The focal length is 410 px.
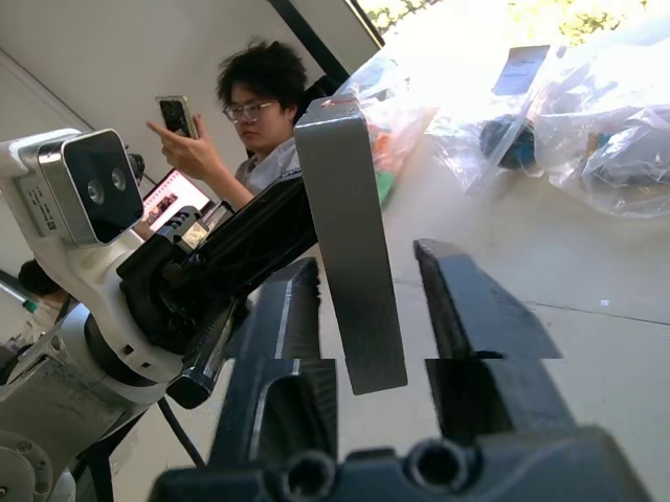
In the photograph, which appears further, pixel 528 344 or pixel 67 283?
pixel 67 283

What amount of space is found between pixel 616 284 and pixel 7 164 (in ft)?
1.078

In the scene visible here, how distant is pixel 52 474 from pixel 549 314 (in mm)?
299

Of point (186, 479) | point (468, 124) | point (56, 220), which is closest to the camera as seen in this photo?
point (186, 479)

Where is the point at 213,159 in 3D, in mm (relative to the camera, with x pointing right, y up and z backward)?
(-247, 180, -824)

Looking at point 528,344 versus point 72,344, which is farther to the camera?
point 72,344

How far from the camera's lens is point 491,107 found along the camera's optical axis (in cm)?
46.7

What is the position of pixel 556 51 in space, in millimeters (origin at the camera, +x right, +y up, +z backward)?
(252, 225, -462)

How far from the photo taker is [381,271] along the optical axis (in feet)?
0.328

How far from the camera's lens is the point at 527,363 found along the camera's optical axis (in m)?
0.063

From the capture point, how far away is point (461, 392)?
0.068m

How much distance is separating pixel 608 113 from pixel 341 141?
0.325 metres

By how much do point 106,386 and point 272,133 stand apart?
820mm

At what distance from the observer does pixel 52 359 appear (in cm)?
17.4

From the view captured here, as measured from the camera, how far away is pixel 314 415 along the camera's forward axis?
2.77 inches

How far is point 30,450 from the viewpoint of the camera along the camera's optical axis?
0.173m

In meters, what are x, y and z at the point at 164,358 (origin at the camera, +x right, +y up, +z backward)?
(-0.073, -0.047, -0.175)

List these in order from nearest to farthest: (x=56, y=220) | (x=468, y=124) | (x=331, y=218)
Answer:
(x=331, y=218)
(x=56, y=220)
(x=468, y=124)

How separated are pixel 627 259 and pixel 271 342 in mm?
285

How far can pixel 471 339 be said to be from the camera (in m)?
0.066

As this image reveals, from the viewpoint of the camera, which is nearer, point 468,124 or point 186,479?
point 186,479

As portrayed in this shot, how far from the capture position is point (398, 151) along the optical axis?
0.607m

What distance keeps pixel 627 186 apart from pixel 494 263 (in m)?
0.107
